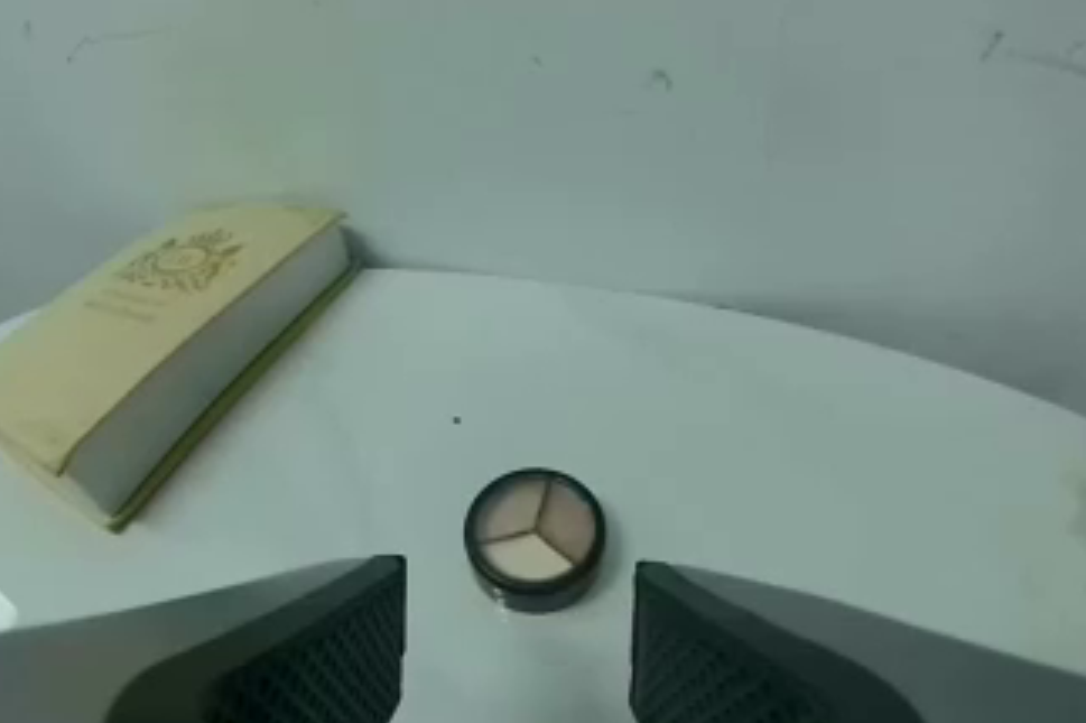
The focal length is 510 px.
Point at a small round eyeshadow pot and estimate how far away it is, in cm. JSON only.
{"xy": [532, 533], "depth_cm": 17.1}
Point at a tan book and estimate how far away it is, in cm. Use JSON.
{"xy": [115, 381], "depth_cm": 19.5}
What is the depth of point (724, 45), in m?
0.208
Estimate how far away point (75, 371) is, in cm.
20.4
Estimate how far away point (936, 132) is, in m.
0.198
